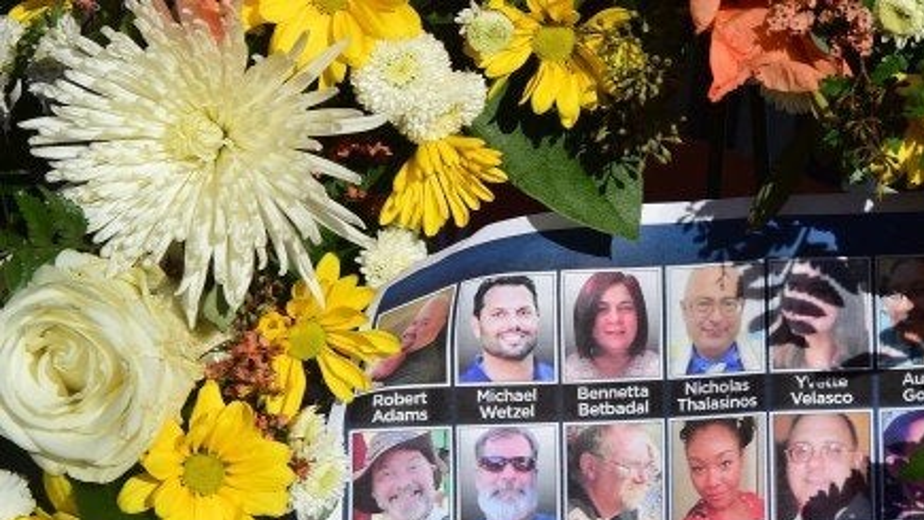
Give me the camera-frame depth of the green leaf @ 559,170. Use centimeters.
96.0 centimeters.

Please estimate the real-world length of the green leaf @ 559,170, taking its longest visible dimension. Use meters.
0.072 meters.

